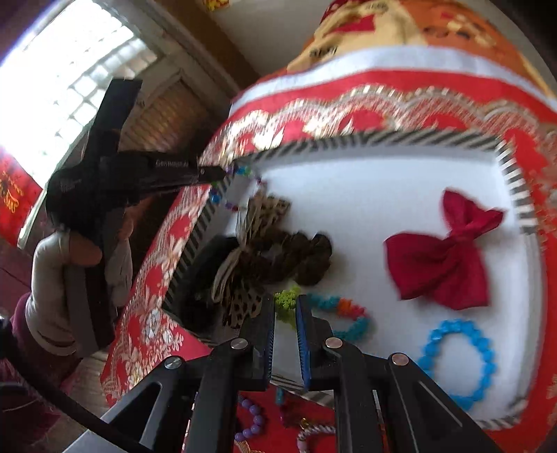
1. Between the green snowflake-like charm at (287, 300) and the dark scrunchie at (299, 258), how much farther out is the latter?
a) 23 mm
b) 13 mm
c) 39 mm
c) 39 mm
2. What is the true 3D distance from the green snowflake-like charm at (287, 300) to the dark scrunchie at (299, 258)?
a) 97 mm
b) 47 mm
b) 47 mm
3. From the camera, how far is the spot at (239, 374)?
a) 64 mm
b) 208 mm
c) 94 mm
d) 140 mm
a) 64 mm
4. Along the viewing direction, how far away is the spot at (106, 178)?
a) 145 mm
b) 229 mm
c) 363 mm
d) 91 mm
d) 91 mm
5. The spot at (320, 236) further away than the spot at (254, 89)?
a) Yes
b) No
b) No
